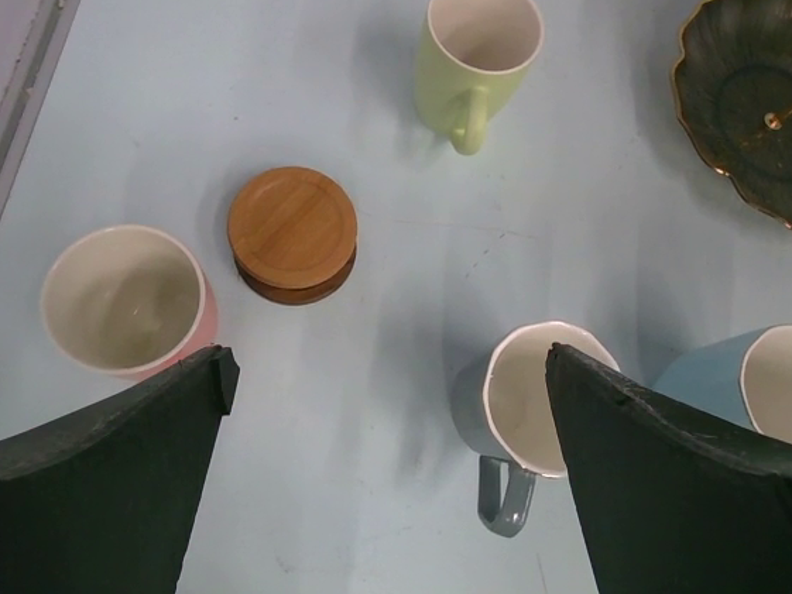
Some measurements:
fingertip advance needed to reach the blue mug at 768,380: 10.8 cm
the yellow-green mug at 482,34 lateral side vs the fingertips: Right
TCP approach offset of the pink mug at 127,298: 14.5 cm
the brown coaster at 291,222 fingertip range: 25.7 cm
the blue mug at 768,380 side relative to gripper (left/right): Right
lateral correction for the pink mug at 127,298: Left
